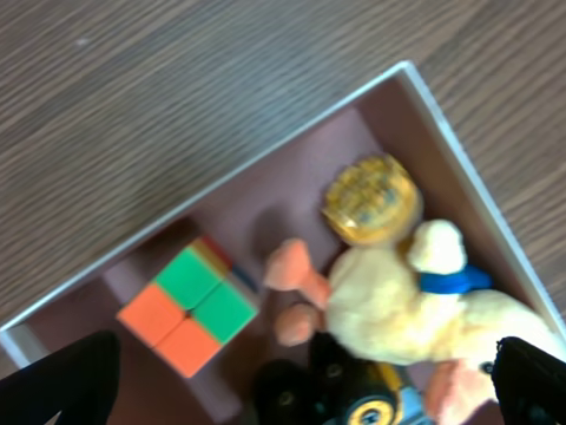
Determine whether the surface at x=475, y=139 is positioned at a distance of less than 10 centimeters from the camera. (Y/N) N
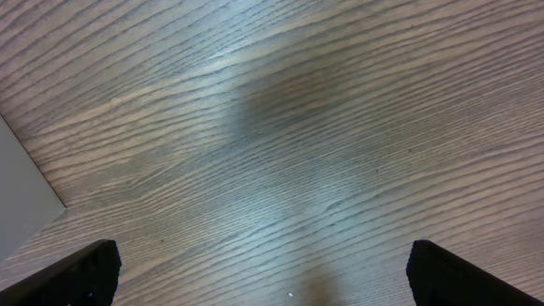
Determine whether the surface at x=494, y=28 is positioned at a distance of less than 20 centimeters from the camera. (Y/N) N
